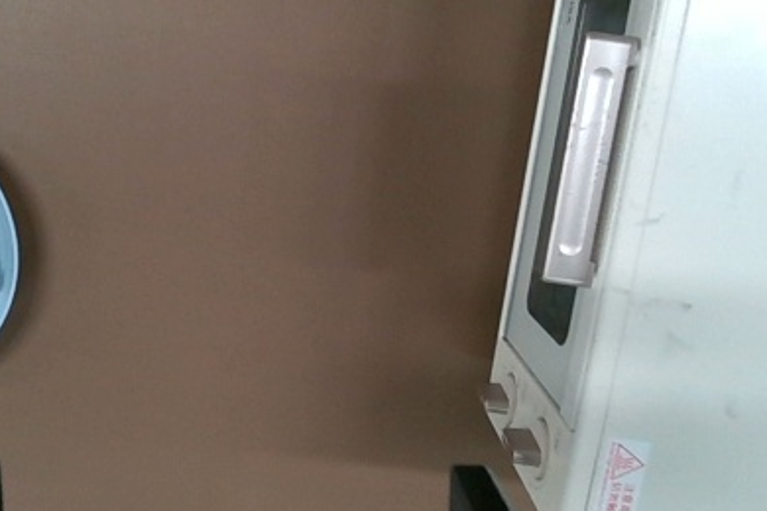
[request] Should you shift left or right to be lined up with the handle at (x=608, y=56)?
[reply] right
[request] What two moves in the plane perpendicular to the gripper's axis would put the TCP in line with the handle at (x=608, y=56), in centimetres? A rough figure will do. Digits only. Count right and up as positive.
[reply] +17, +10
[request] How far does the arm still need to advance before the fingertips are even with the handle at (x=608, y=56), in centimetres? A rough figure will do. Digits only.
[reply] 25
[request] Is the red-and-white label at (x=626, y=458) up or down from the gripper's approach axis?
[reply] down
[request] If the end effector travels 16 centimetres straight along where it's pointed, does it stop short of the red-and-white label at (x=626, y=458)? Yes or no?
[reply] yes
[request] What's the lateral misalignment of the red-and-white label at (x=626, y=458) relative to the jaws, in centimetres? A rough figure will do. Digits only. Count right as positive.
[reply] +19
